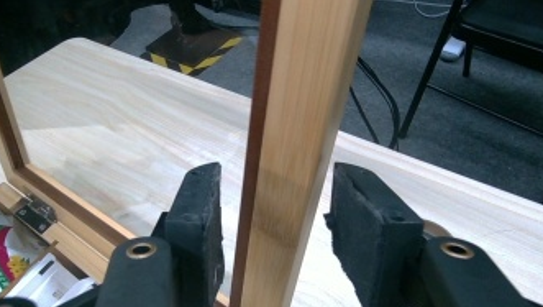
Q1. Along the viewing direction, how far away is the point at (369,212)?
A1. That's 3.0 inches.

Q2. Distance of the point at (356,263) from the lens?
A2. Around 3.2 inches.

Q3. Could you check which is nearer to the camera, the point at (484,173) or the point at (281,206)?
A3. The closer one is the point at (281,206).

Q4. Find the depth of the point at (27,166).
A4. Estimated at 9.2 inches.

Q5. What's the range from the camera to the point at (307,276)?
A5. Around 10.7 inches.

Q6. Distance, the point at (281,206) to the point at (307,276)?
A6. Close to 7.7 inches.

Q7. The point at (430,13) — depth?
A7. 66.3 inches from the camera.

